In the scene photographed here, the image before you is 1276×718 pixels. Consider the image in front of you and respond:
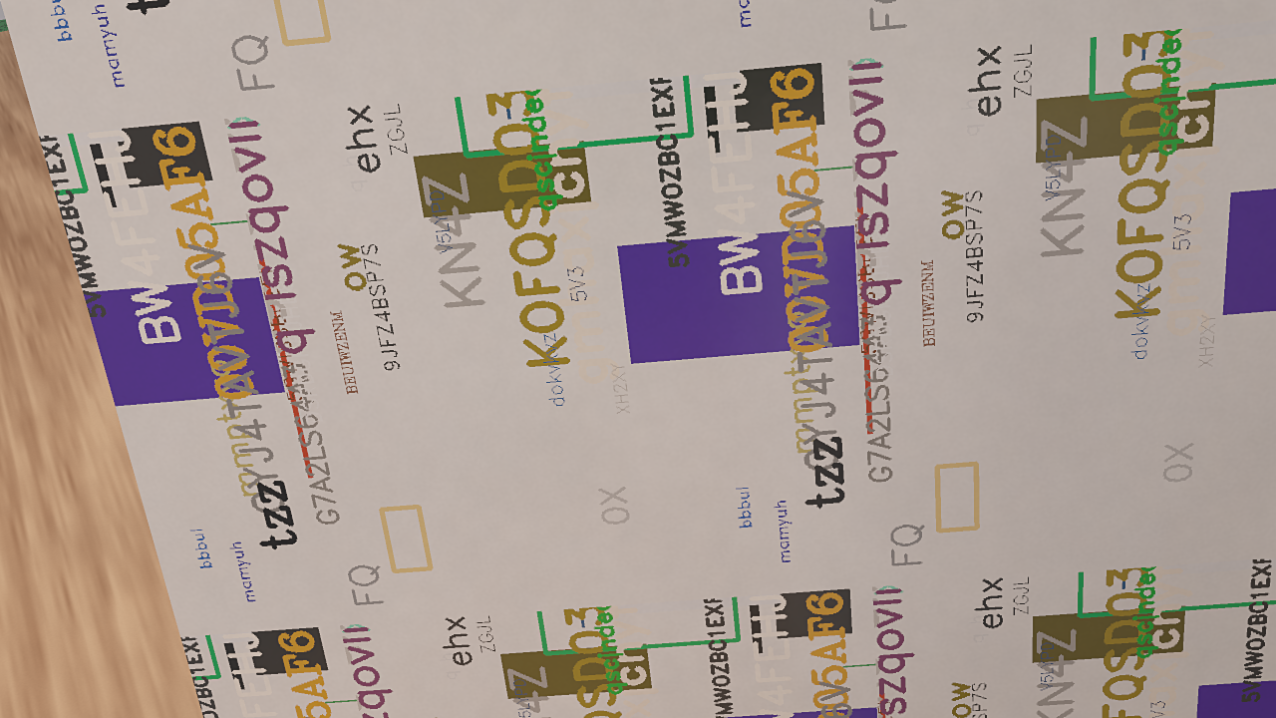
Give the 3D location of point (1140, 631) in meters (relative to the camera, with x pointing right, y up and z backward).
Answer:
(0.086, -0.046, -0.276)

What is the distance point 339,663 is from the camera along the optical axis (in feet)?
0.927

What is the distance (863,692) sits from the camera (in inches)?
11.14

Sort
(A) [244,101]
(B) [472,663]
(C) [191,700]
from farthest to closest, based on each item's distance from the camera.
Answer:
(C) [191,700], (B) [472,663], (A) [244,101]

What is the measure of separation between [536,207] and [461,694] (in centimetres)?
9.3

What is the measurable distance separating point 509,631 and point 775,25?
0.114m

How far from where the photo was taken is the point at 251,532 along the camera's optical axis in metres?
0.271

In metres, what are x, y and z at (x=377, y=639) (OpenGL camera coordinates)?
(-0.045, -0.049, -0.280)

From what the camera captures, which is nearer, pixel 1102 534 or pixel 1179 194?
pixel 1179 194

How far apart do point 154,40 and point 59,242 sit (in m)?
0.647

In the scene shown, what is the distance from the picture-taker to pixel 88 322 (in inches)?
29.14

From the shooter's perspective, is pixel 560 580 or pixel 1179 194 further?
pixel 560 580

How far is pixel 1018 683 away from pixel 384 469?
0.379 ft

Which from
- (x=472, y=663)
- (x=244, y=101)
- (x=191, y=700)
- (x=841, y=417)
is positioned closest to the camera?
(x=244, y=101)

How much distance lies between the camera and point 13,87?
112.5 cm

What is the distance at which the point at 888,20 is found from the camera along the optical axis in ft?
0.752

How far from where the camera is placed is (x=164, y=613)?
1.710ft

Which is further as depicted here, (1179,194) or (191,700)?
(191,700)

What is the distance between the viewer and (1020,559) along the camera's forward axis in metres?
0.270

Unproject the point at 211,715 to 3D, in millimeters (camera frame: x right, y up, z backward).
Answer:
(-76, -64, -289)

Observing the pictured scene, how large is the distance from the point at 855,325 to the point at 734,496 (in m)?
0.036

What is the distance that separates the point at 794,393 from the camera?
10.10 inches

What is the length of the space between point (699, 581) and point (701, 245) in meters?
0.061
